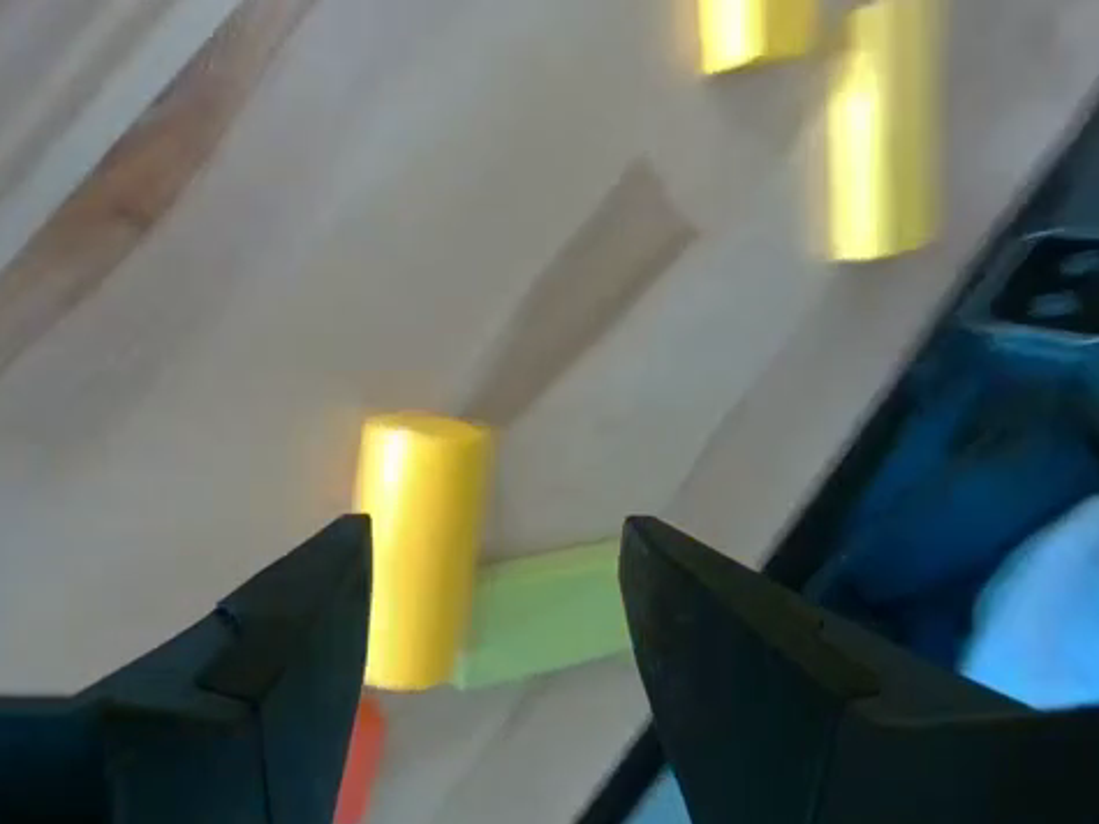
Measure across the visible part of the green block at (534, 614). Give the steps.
True size ≈ 3.3 cm
Endpoints: (523, 559), (546, 672)
Apparent size = √((546 − 523)² + (672 − 559)²) = 115 px
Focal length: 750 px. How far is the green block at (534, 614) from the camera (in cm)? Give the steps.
Distance from the camera = focal length × true size / apparent size = 750 × 3.3 / 115 = 21.5 cm
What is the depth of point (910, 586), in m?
0.297
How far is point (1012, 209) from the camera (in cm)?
27.7
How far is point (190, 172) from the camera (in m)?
0.160
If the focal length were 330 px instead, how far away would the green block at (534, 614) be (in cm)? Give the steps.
Distance from the camera = focal length × true size / apparent size = 330 × 3.3 / 115 = 9.5 cm
